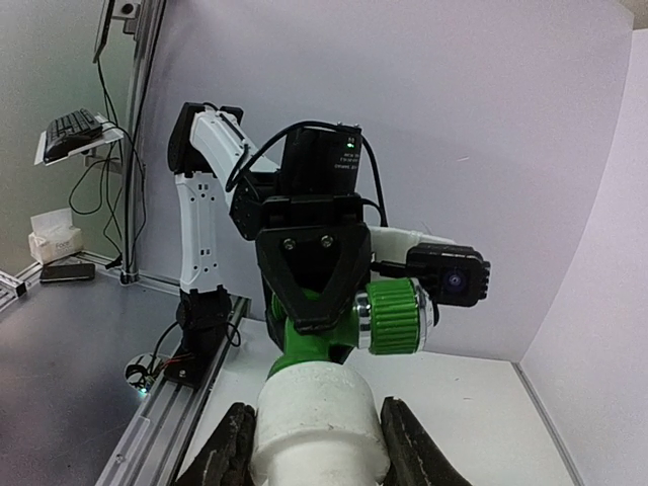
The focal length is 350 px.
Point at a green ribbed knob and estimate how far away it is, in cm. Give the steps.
Position in the image: (392, 298)
Edges: (391, 280), (395, 354)
Span in the image = √((395 − 391)² + (354 − 280)²) = 74 px
Actual span ≈ 3.5 cm
Distance = focal length × actual span ÷ span in the image = 350 × 3.5 ÷ 74 = 16.6 cm
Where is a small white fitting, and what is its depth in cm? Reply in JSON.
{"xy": [318, 435], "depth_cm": 7.2}
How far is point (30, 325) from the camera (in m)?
0.534
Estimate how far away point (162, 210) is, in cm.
73.4
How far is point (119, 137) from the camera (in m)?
0.601
